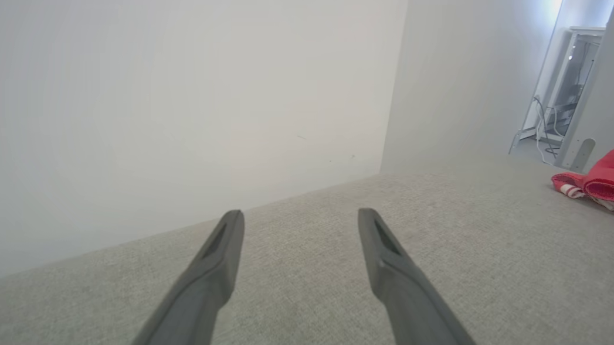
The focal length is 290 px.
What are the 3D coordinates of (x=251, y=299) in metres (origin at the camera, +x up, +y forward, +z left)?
(-0.084, 0.191, 0.037)

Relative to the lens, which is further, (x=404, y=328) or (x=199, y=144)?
(x=199, y=144)

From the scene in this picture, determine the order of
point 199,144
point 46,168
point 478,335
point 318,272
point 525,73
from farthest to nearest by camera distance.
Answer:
point 525,73 → point 199,144 → point 46,168 → point 318,272 → point 478,335

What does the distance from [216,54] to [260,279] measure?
1.124 feet

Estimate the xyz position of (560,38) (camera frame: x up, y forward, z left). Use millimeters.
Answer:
(605, 1250, -1145)

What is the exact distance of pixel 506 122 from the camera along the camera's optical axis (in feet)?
3.474

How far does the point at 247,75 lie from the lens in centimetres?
45.6

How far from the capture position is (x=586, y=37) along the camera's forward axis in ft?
4.167

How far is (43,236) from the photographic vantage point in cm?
35.5

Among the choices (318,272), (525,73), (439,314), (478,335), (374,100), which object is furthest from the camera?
(525,73)

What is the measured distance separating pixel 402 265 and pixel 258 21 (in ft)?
1.497

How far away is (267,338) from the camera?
165 millimetres

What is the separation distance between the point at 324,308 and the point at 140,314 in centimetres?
11.7

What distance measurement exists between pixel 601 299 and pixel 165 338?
0.927 feet

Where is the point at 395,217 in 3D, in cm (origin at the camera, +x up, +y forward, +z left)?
(-4.4, 28.8, -8.8)

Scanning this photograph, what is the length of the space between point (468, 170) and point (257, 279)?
35.3cm

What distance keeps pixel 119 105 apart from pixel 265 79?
0.716 ft

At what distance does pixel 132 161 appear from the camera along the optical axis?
1.294ft

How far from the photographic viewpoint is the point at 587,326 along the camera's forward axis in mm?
175

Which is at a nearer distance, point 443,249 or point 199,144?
point 443,249

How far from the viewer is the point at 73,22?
0.310 m

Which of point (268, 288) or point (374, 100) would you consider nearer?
point (268, 288)

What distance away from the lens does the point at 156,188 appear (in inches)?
16.69
